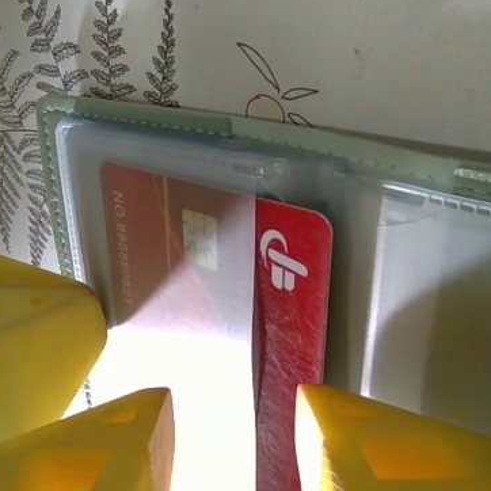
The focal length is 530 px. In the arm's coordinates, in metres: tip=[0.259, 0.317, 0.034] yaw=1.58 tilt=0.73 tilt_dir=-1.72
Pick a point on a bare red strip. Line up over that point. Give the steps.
Bare red strip: pixel (288, 292)
Spot straight below the gripper: (270, 383)
Error right in the image ≈ 0.004 m
Error up in the image ≈ 0.021 m
Image right, in the arm's axes = (cos(yaw), sin(yaw)) = (cos(1.58), sin(1.58)) = (-0.009, 1.000)
Image up, in the arm's axes = (-sin(yaw), cos(yaw)) = (-1.000, -0.009)
Move = error right × image right + error up × image up = 0.004 × (-0.009, 1.000) + 0.021 × (-1.000, -0.009) = (-0.021, 0.004) m
Goal = tip + move = (0.259, 0.317) + (-0.021, 0.004) = (0.238, 0.321) m
Distance to move = √((-0.021)² + 0.004²) = 0.021 m
Lined up before the move (within 0.02 m)? 0.021 ≥ 0.02, so no
